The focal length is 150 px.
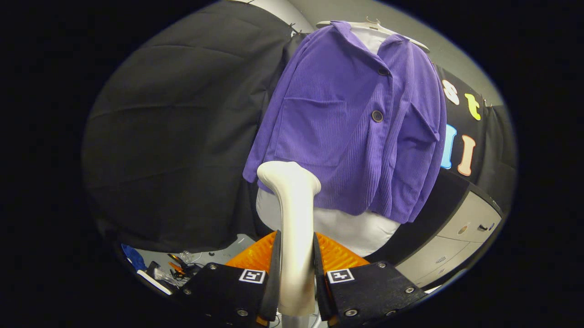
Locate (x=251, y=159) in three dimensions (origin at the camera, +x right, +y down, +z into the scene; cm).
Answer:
(-10.6, -2.7, 33.9)

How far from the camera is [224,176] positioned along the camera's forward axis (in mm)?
817

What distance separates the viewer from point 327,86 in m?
0.247

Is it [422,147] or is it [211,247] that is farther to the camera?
[211,247]

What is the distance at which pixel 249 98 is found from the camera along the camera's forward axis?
0.718 meters

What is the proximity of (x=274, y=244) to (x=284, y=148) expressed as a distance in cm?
21.7

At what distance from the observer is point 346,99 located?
24.0cm

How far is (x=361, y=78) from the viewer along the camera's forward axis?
0.218 meters

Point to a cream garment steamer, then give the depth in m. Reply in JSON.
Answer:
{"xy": [294, 214], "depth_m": 0.130}

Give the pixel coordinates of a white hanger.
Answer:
(378, 28)

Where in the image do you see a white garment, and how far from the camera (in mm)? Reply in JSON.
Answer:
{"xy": [346, 228], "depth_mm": 250}

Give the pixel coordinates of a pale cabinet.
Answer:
[461, 232]

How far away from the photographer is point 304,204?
0.138m

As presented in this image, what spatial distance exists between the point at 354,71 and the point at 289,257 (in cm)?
34.9

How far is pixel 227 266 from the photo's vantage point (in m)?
0.063

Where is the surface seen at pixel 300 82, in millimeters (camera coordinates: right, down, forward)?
(9, -209, 263)

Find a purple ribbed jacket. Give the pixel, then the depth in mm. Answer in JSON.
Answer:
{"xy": [346, 127], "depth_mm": 246}

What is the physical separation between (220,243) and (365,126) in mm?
1284

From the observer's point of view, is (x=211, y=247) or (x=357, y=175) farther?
(x=211, y=247)

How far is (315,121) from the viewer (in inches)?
10.45

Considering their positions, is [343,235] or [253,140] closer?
[343,235]

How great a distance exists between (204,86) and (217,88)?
7.4cm
